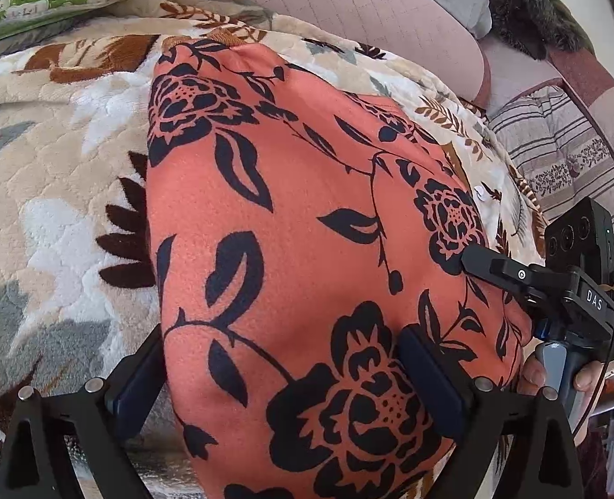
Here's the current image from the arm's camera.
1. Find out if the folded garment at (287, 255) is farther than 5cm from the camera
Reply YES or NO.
YES.
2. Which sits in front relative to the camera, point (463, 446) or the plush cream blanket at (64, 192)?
Point (463, 446).
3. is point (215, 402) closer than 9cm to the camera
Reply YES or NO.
YES.
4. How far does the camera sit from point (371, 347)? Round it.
9cm.
